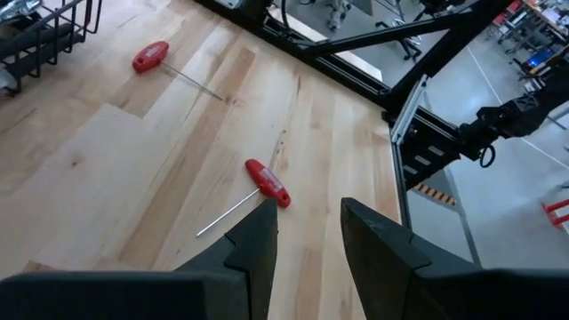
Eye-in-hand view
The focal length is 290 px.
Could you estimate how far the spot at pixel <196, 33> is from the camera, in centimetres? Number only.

50.2

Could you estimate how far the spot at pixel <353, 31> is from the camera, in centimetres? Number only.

333.9

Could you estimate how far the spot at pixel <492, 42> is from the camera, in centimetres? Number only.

525.0

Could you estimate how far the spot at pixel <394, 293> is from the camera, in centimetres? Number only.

6.7

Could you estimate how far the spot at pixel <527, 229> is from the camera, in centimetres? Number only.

262.9

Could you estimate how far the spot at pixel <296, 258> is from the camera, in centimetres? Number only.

33.8

